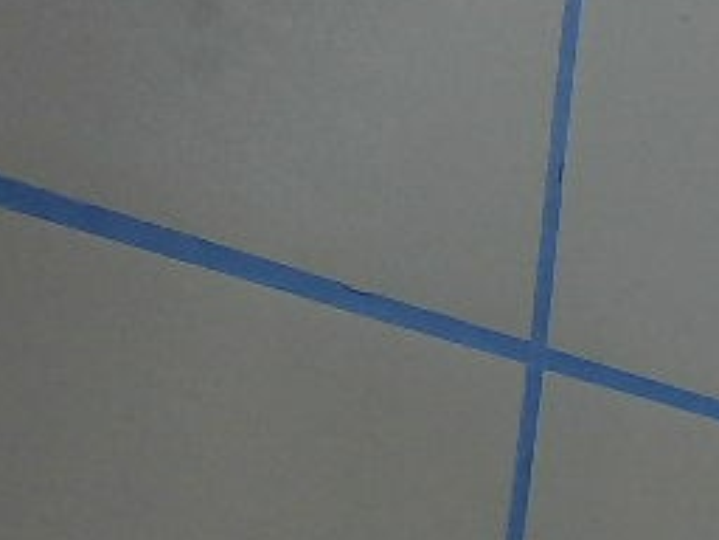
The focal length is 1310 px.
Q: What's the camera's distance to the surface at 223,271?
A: Approximately 0.478 m.
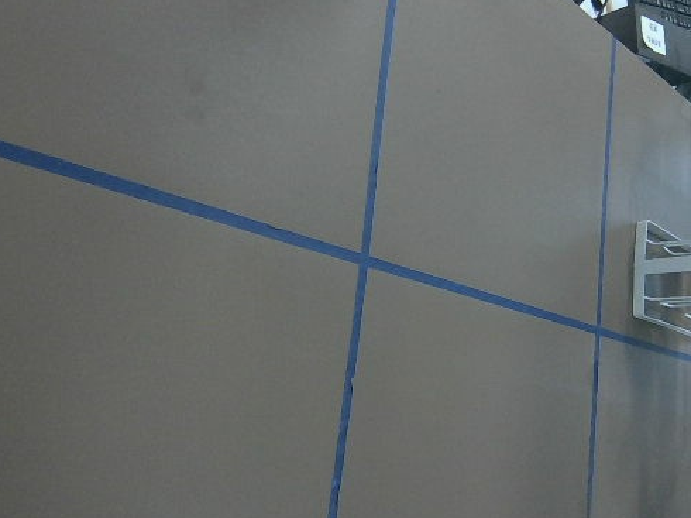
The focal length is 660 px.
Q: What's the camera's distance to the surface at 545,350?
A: Approximately 0.734 m.
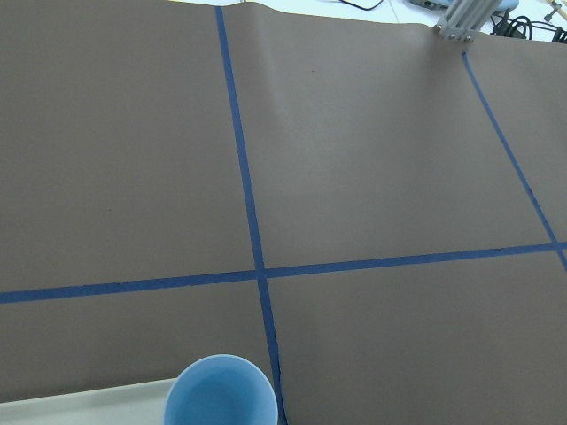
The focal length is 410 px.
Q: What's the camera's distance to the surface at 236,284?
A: Approximately 0.405 m.
